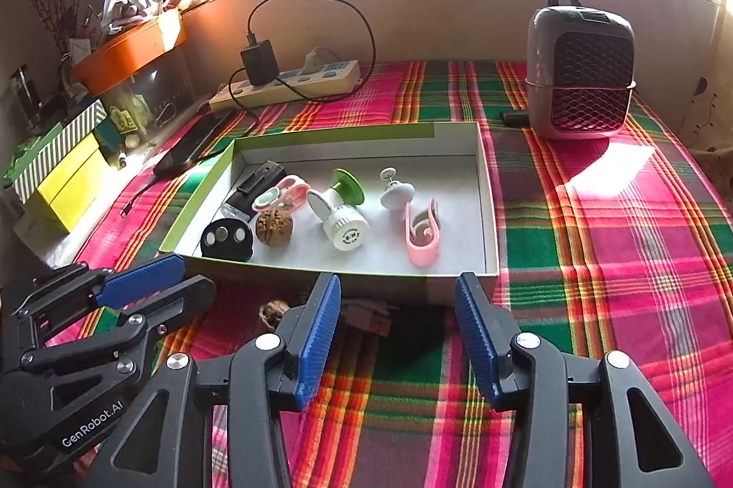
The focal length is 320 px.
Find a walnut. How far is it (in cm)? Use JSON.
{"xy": [274, 227], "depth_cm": 21.4}
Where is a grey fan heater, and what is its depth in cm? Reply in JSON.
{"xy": [580, 73], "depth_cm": 22.4}
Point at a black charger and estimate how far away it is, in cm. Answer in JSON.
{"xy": [260, 63], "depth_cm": 41.9}
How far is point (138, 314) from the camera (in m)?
0.093
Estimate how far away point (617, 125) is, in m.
0.254
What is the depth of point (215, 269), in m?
0.188
